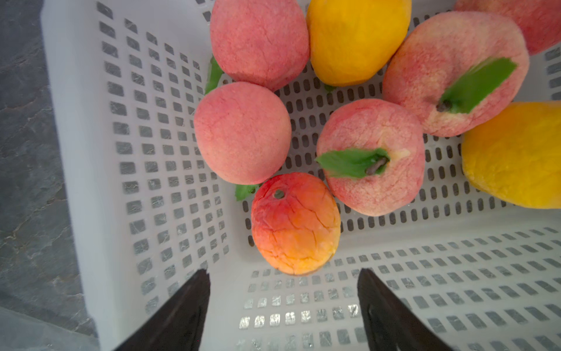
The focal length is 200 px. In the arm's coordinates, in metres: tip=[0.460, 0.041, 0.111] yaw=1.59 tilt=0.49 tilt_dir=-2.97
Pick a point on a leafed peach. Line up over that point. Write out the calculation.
Leafed peach: pixel (370, 157)
Going straight down, the gripper lands at: (286, 261)
Offset right in the picture: about 0.050 m
Offset up in the picture: about 0.059 m
Picture right, in the arm's axes = (cos(yaw), sin(yaw)) = (cos(1.59), sin(1.59)) = (-0.019, 1.000)
Picture up, in the arm's axes = (-sin(yaw), cos(yaw)) = (-1.000, -0.019)
Move = offset right * picture right + offset up * picture up = 0.050 * (-0.019, 1.000) + 0.059 * (-1.000, -0.019) = (-0.060, 0.049) m
Goal = tip + move = (0.460, 0.041) + (-0.060, 0.049) = (0.400, 0.090) m
Length of the move = sqrt((-0.060)^2 + 0.049^2) = 0.077 m
Lined up already (within 0.02 m)? 0.077 >= 0.02, so no
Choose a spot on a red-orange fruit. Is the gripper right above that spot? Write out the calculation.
Red-orange fruit: pixel (295, 225)
Going straight down, the gripper lands at: (286, 261)
Offset right in the picture: about 0.005 m
Offset up in the picture: about 0.021 m
Picture right, in the arm's axes = (cos(yaw), sin(yaw)) = (cos(1.59), sin(1.59)) = (-0.019, 1.000)
Picture up, in the arm's axes = (-sin(yaw), cos(yaw)) = (-1.000, -0.019)
Move = offset right * picture right + offset up * picture up = 0.005 * (-0.019, 1.000) + 0.021 * (-1.000, -0.019) = (-0.021, 0.005) m
Goal = tip + move = (0.460, 0.041) + (-0.021, 0.005) = (0.439, 0.046) m
Length of the move = sqrt((-0.021)^2 + 0.005^2) = 0.022 m
Lined up (within 0.02 m)? 0.022 >= 0.02, so no
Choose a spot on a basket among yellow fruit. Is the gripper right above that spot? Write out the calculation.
Basket among yellow fruit: pixel (355, 37)
Going straight down, the gripper lands at: (286, 261)
Offset right in the picture: about 0.040 m
Offset up in the picture: about 0.127 m
Picture right, in the arm's axes = (cos(yaw), sin(yaw)) = (cos(1.59), sin(1.59)) = (-0.019, 1.000)
Picture up, in the arm's axes = (-sin(yaw), cos(yaw)) = (-1.000, -0.019)
Move = offset right * picture right + offset up * picture up = 0.040 * (-0.019, 1.000) + 0.127 * (-1.000, -0.019) = (-0.128, 0.038) m
Goal = tip + move = (0.460, 0.041) + (-0.128, 0.038) = (0.332, 0.079) m
Length of the move = sqrt((-0.128)^2 + 0.038^2) = 0.134 m
Lined up (within 0.02 m)? 0.134 >= 0.02, so no
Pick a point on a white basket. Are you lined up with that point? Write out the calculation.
White basket: pixel (91, 151)
Going straight down, the gripper lands at: (286, 261)
Offset right in the picture: about -0.094 m
Offset up in the picture: about 0.059 m
Picture right, in the arm's axes = (cos(yaw), sin(yaw)) = (cos(1.59), sin(1.59)) = (-0.019, 1.000)
Picture up, in the arm's axes = (-sin(yaw), cos(yaw)) = (-1.000, -0.019)
Move = offset right * picture right + offset up * picture up = -0.094 * (-0.019, 1.000) + 0.059 * (-1.000, -0.019) = (-0.057, -0.095) m
Goal = tip + move = (0.460, 0.041) + (-0.057, -0.095) = (0.403, -0.054) m
Length of the move = sqrt((-0.057)^2 + (-0.095)^2) = 0.111 m
Lined up (within 0.02 m)? 0.111 >= 0.02, so no
